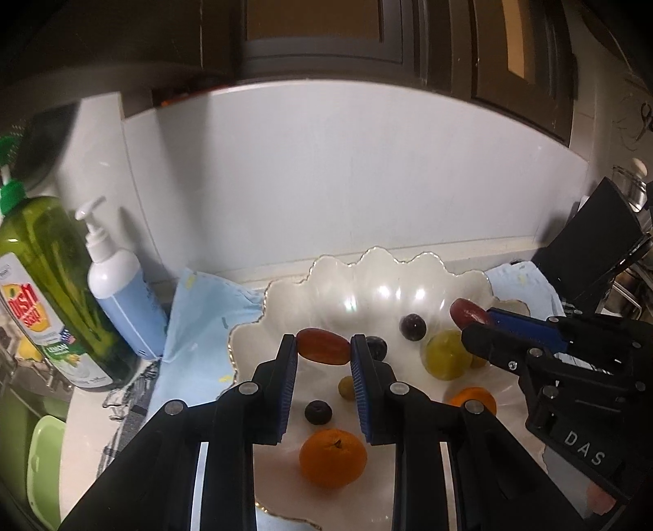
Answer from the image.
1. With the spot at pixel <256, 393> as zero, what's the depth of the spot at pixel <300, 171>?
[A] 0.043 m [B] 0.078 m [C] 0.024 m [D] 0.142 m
D
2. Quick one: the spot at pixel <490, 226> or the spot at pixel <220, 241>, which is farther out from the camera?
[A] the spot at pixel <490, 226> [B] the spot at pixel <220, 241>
A
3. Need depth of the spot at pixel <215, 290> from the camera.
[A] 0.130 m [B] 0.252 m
B
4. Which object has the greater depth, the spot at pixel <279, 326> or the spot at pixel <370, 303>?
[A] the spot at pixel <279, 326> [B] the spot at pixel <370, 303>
B
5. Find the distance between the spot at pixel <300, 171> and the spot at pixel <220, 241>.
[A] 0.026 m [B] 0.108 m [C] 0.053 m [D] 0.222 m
B
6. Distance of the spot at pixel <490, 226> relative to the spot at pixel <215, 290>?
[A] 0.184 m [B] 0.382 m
B
